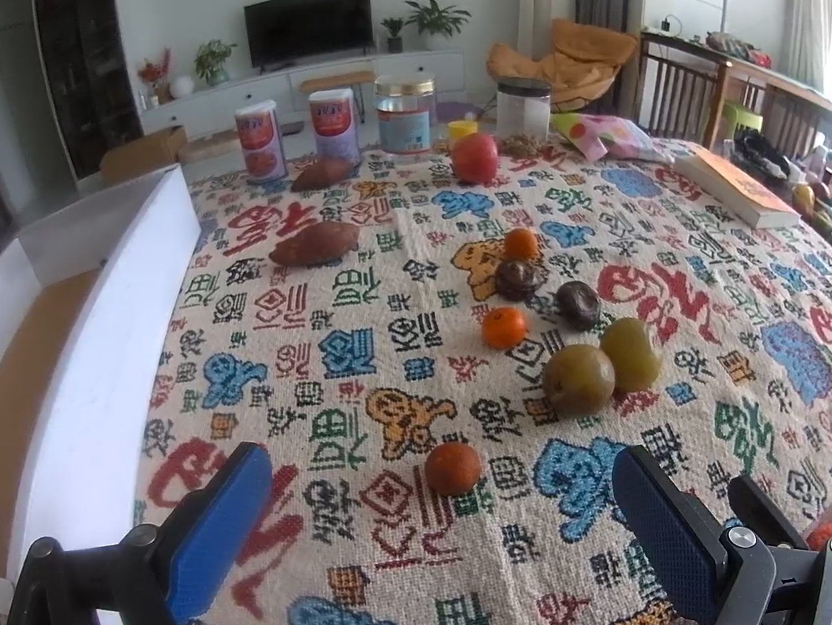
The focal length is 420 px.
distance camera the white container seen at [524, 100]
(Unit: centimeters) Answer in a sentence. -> Seen from the camera, the white container seen at [524, 100] lies at a depth of 53.8 cm.
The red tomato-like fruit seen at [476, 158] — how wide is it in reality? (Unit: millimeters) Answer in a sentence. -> A grasp on the red tomato-like fruit seen at [476, 158] requires a jaw opening of about 59 mm.
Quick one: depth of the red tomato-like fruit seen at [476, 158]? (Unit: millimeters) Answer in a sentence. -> In camera coordinates, the red tomato-like fruit seen at [476, 158] has a depth of 487 mm.
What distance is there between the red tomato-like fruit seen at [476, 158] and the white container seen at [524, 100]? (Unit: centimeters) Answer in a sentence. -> The 3D distance between the red tomato-like fruit seen at [476, 158] and the white container seen at [524, 100] comes to 15.6 cm.
